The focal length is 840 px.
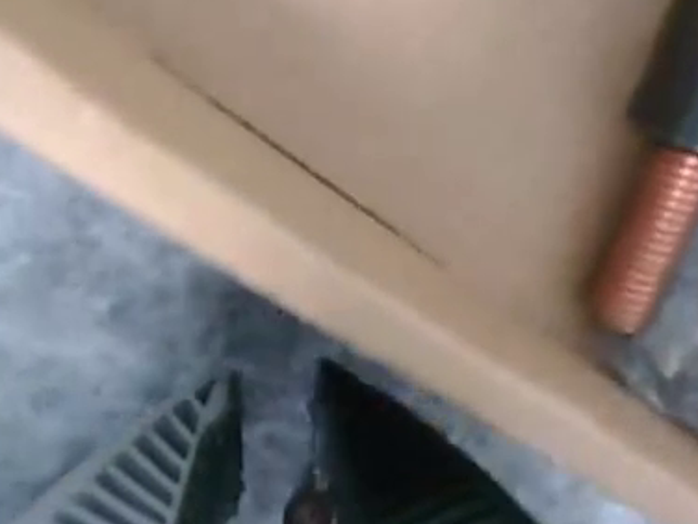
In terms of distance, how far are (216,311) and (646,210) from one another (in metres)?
0.059

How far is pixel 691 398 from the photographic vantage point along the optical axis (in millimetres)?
123

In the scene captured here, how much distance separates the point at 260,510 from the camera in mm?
124

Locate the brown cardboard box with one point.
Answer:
(13, 52)

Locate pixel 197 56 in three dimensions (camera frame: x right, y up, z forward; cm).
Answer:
(-1.9, 2.5, 10.5)

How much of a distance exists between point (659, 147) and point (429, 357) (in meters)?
0.053

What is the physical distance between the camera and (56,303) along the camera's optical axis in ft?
0.356

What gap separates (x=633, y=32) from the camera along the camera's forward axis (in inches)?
4.49

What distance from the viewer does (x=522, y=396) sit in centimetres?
8.4

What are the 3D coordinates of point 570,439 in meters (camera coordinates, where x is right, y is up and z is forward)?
(0.023, -0.019, 0.087)

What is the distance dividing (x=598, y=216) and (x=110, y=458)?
0.074m

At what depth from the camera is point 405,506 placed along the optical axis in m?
0.096

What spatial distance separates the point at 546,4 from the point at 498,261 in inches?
1.36

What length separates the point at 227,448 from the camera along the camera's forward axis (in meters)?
0.112

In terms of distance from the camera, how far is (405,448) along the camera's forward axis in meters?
0.106
